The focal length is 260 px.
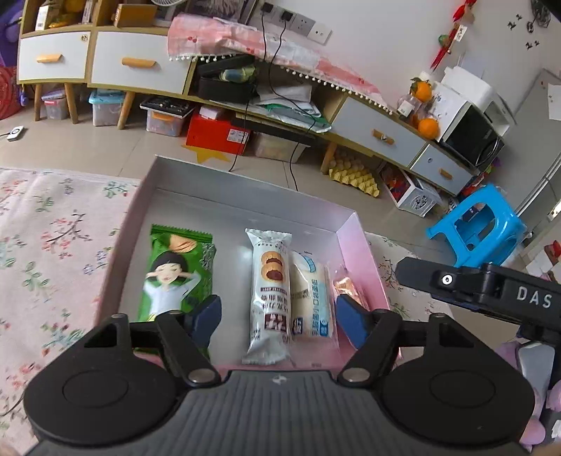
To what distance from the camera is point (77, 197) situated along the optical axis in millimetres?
214

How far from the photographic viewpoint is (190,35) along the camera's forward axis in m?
0.592

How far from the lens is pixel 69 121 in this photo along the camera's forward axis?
2.384 ft

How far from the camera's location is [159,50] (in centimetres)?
60.2

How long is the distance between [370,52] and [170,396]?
1.308 metres

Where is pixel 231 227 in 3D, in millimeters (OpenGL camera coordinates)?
(-51, 12, -282)

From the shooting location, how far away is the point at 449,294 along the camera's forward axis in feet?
0.392

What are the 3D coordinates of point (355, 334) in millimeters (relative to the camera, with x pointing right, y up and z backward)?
(34, -43, -107)

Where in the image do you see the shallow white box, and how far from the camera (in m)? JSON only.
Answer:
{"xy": [242, 196], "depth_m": 0.293}

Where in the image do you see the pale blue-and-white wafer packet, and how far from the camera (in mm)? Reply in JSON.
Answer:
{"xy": [311, 298], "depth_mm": 236}

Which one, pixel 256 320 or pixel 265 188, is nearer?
pixel 256 320

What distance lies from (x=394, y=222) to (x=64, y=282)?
123.1 cm

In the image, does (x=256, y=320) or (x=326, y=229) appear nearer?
(x=256, y=320)

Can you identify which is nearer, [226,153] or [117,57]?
[117,57]

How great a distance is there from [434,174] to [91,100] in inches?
62.17

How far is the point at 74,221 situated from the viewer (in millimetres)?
198

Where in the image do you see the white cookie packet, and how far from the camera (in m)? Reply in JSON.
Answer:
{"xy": [269, 294], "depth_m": 0.211}

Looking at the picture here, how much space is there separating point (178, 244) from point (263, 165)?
85.3cm

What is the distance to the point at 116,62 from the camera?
0.590 meters

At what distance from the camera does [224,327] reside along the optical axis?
20.6 cm

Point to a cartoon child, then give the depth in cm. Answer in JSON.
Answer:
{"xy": [175, 274], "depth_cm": 16.8}
